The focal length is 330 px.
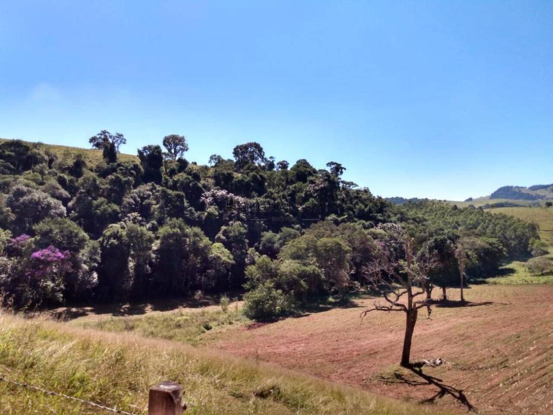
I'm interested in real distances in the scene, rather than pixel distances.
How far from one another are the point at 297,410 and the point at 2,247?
1201 inches

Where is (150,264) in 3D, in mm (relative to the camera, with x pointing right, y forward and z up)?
(-14337, 37156, -6495)

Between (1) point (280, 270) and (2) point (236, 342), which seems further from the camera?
(1) point (280, 270)

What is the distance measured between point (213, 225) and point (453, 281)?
114 feet

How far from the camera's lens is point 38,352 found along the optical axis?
4.36 m

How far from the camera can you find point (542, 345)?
17.2 metres

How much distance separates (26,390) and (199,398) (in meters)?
2.02

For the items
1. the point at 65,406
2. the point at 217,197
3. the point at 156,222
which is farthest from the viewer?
the point at 217,197

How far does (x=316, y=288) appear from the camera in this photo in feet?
128

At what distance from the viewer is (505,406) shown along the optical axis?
10.6 m

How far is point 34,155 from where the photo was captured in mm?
48656

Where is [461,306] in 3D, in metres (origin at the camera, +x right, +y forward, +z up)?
(18.28, 32.34, -9.79)

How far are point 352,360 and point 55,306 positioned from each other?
2665 centimetres

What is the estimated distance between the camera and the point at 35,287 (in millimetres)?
26719

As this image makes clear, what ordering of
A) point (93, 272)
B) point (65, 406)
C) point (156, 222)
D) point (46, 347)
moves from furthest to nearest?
point (156, 222)
point (93, 272)
point (46, 347)
point (65, 406)

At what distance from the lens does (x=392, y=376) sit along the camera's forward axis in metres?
13.6

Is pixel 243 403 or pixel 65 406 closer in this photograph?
pixel 65 406

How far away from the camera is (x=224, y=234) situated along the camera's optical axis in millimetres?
45406

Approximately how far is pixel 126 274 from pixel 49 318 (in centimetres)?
2544

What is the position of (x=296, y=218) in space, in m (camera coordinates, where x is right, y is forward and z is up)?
(3.50, 57.00, -1.99)

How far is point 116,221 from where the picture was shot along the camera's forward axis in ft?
134

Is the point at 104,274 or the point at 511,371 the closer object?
the point at 511,371

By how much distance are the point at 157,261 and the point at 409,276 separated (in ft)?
97.1
